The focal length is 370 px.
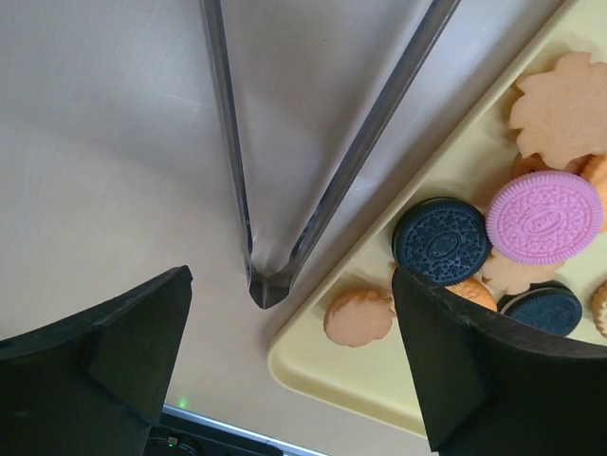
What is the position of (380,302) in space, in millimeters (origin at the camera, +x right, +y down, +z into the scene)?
(41, 38, 205)

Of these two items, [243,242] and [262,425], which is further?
[262,425]

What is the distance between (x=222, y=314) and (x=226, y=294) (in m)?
0.018

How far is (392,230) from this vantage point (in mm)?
191

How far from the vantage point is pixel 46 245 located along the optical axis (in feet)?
0.661

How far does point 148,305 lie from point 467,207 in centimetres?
14.0

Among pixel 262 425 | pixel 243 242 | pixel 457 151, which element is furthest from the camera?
pixel 262 425

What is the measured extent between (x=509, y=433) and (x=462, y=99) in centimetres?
13.3

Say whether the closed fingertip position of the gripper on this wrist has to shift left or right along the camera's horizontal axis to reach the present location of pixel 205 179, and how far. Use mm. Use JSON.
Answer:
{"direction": "left", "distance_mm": 43}

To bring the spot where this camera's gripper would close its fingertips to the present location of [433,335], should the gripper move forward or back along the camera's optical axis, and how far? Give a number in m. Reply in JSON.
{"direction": "back", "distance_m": 0.045}

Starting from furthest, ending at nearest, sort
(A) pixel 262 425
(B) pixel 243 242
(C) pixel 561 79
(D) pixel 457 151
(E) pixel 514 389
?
(A) pixel 262 425, (B) pixel 243 242, (D) pixel 457 151, (C) pixel 561 79, (E) pixel 514 389

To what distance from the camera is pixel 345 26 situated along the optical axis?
0.471ft

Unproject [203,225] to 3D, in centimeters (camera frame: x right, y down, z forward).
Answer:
(-5.4, -0.4, 19.4)

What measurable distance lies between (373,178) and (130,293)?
0.117 metres

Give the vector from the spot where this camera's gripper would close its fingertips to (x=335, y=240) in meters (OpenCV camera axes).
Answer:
(0.021, -0.012, 0.049)

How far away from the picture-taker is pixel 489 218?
167 mm

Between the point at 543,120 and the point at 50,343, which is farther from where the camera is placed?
the point at 543,120

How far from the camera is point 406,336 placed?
134mm

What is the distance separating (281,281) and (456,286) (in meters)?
0.095

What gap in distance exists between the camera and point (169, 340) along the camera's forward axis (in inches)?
5.07

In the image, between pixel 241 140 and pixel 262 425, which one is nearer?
pixel 241 140

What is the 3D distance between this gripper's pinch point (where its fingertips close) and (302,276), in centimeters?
6.4

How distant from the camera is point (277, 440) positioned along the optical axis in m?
0.313

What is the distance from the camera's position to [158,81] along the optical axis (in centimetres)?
15.5

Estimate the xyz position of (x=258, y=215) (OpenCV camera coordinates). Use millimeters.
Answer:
(-24, -9, 191)

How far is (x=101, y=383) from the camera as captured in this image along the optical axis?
0.087 meters

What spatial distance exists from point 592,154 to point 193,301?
0.215 m
